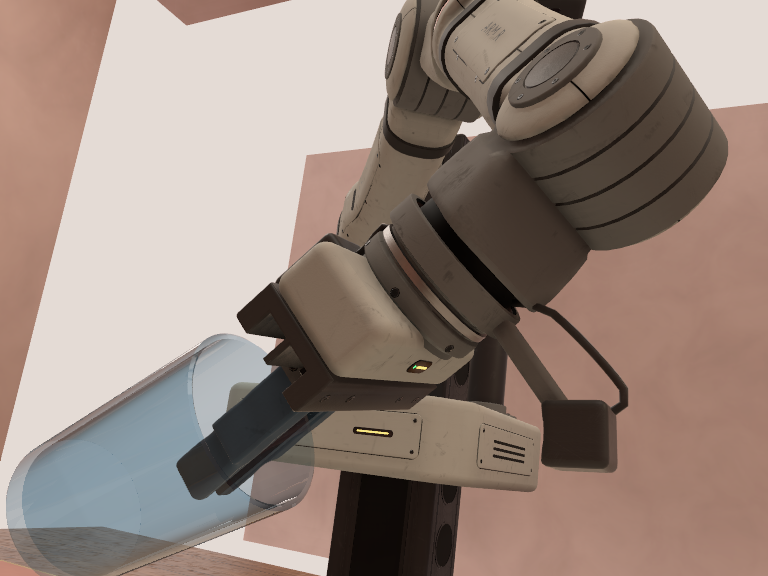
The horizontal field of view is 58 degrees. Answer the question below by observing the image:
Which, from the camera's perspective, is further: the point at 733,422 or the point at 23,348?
the point at 733,422

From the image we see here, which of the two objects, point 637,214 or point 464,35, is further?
point 464,35

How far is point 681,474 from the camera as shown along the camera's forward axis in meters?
3.81

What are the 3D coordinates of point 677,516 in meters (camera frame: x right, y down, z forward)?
(1.587, 1.236, 3.767)

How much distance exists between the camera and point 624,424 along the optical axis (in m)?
4.02

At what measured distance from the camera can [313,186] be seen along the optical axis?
5574mm

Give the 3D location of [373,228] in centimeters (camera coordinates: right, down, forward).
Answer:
(-1.2, -6.8, 79.1)

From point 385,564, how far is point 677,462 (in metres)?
3.33

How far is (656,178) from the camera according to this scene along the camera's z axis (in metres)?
0.25

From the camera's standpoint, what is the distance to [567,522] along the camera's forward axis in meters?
4.01

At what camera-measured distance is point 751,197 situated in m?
4.04

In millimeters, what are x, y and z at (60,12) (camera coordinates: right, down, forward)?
(-1445, -1230, 3112)

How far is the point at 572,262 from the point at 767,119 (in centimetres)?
453.4

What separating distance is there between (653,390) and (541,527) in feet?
3.37

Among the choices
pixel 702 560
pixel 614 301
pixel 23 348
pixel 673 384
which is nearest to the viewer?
pixel 23 348

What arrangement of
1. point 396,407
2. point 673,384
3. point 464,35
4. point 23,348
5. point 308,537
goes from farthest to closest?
1. point 308,537
2. point 673,384
3. point 23,348
4. point 464,35
5. point 396,407

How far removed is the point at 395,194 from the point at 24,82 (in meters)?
2.81

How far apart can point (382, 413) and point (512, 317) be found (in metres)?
0.51

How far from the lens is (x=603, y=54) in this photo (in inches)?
9.50

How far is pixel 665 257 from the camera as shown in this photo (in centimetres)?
417.0

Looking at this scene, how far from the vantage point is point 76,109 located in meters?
3.18

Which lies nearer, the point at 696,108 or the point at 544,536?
the point at 696,108

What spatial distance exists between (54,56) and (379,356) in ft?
11.00
